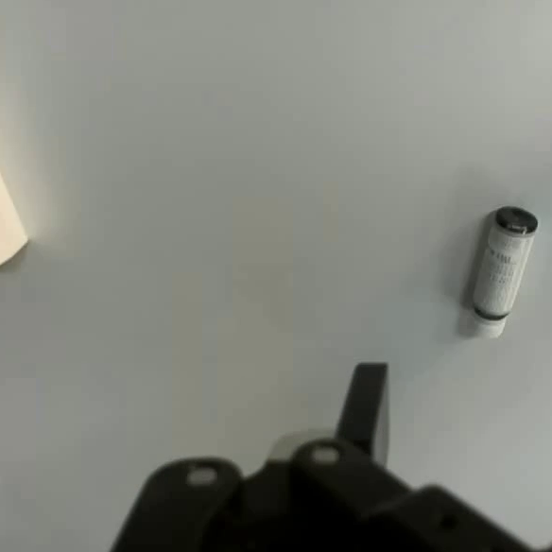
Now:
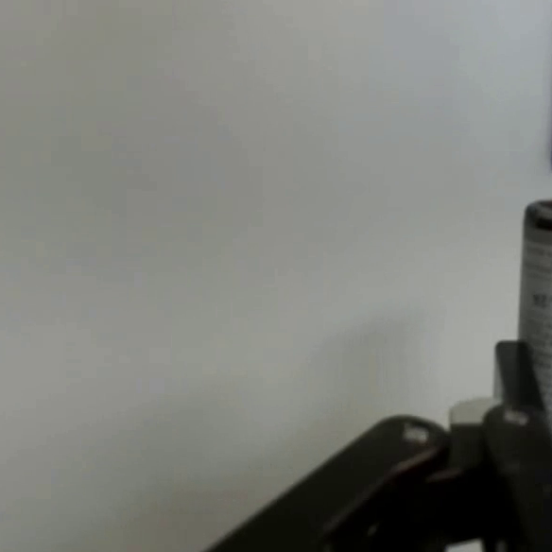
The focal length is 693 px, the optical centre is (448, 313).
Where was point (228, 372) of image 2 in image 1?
[414, 401]
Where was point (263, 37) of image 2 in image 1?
[454, 232]
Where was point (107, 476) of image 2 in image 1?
hidden
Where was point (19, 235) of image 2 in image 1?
[300, 324]
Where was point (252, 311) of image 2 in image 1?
[432, 370]
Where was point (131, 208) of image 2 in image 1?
[366, 314]
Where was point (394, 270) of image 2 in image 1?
[522, 354]
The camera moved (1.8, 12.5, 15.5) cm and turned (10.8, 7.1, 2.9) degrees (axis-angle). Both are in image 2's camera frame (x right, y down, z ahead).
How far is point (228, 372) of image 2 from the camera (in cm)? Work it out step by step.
Same point in image 1: (414, 401)
Lens distortion: small
With the camera's turn undone = (414, 401) rotated by (-10.8, -7.1, -2.9) degrees = (332, 545)
Parallax in y = 545 - 372 = 173 px
Pixels from centre = 545 - 313 = 232 px
Depth = (focal length × move down - pixels from centre × move ahead) / parallax = (693 × 12.5 - 232 × 15.5) / 173 = (8662.5 - 3596) / 173 = 5066.5 / 173 = 29.3 cm
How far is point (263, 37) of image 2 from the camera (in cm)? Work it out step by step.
Same point in image 1: (454, 232)
Lens distortion: small
With the camera's turn undone = (454, 232) rotated by (-10.8, -7.1, -2.9) degrees = (367, 365)
Parallax in y = 365 - 37 = 328 px
Pixels from centre = 365 - 313 = 52 px
Depth = (focal length × move down - pixels from centre × move ahead) / parallax = (693 × 12.5 - 52 × 15.5) / 328 = (8662.5 - 806) / 328 = 7856.5 / 328 = 24.0 cm
